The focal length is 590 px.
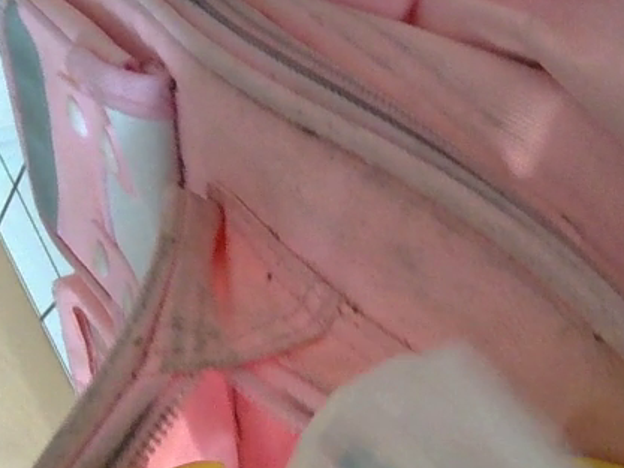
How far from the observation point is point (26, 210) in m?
0.536

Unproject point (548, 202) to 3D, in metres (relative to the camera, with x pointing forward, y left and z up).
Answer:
(0.093, -0.038, 0.005)

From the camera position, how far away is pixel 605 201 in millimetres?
89

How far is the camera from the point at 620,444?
3.30 inches

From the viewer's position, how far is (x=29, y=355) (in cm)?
65.4

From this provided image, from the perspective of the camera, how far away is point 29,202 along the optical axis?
525 millimetres

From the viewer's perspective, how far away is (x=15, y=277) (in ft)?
2.207

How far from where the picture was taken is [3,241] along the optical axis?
610mm

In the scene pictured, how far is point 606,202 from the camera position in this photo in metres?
0.089

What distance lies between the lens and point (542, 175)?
0.094 meters

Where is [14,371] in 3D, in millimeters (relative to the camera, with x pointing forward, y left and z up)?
(643, 311, -145)

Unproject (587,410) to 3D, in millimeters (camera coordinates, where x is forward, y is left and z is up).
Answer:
(87, -43, -28)
